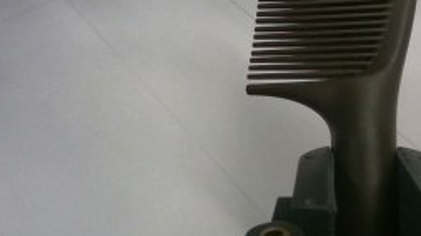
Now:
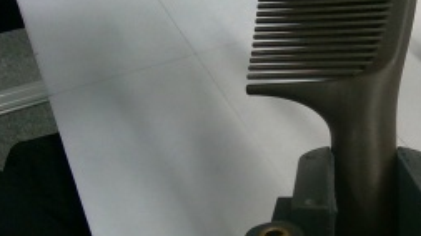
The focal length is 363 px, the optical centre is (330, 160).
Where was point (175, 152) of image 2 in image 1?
[47, 94]
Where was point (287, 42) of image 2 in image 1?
moved
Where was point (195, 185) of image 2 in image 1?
[70, 121]
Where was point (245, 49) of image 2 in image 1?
out of view
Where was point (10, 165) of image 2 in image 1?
out of view
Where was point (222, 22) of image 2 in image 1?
out of view
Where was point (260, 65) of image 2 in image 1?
on the gripper
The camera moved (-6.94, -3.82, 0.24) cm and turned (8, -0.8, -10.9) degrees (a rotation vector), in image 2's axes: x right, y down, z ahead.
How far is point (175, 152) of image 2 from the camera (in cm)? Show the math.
Same point in image 1: (47, 94)
Lens distortion: small
With the camera's turn undone = (47, 94) rotated by (-8, 0.8, 10.9) degrees = (74, 96)
Disparity in x = 74 - 175 = -101 px
Pixels from centre = 74 - 330 = -256 px
Depth = (focal length · move right - pixels from centre · move ahead) / disparity = (363 · (-6.94) - (-256) · 0.24) / (-101) = (-2519.22 - (-61.44)) / (-101) = -2457.78 / (-101) = 24.3 cm
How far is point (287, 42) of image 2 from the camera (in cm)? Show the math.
Same point in image 1: it moved, so can't triangulate
Estimated depth ≈ 9.2 cm
